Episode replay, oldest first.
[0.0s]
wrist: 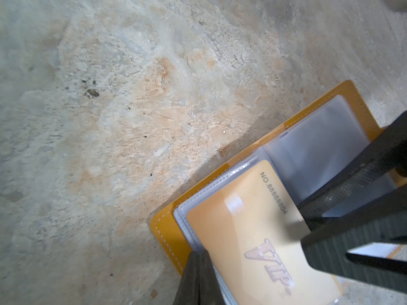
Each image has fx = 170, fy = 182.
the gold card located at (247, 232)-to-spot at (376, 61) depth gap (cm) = 10.8
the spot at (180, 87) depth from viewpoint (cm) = 11.4
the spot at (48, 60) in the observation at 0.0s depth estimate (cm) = 9.1
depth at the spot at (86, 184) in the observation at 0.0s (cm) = 8.7
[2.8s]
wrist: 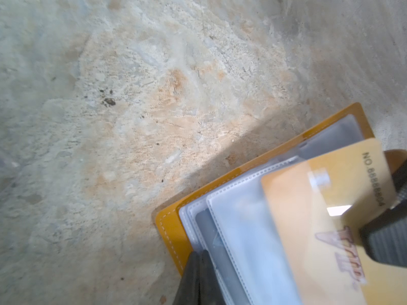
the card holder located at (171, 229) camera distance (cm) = 9.4
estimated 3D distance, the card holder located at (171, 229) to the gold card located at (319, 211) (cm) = 7.7
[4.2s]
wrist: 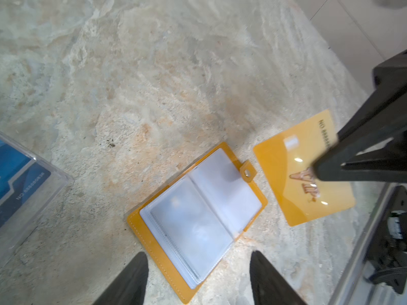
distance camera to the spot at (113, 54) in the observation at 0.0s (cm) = 10.3
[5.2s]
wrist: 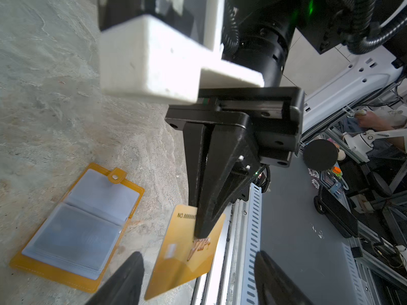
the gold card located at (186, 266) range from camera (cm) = 12.4
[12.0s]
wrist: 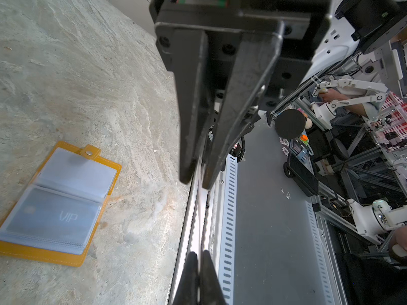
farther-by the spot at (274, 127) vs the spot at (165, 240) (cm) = 48.8
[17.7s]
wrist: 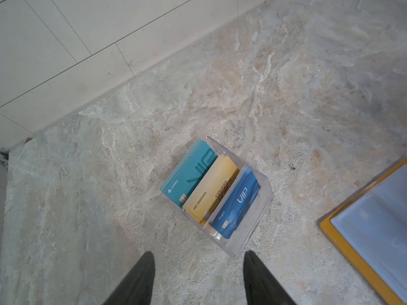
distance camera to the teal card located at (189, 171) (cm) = 23.1
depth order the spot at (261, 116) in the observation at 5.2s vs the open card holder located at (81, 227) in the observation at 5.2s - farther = open card holder located at (81, 227) in the observation at 5.2s
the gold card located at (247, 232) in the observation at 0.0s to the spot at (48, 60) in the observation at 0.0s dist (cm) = 13.9
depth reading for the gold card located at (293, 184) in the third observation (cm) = 14.0
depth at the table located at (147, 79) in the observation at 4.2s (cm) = 24.9
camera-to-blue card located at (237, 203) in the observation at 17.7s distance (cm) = 23.1
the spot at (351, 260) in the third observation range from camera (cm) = 26.9
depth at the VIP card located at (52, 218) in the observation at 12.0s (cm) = 22.5
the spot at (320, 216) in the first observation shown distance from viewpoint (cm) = 9.3
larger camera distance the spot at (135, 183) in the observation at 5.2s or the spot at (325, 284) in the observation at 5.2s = spot at (325, 284) in the observation at 5.2s
